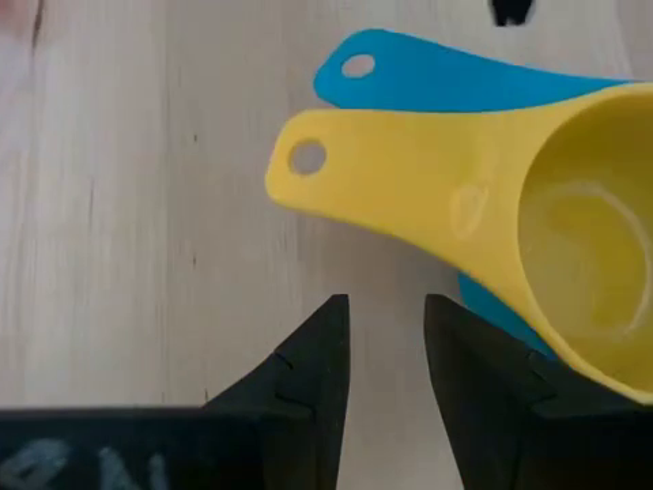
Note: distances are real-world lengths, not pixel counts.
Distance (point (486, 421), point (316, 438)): 28 millimeters
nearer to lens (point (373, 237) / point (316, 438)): point (316, 438)
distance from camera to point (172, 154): 168 millimeters
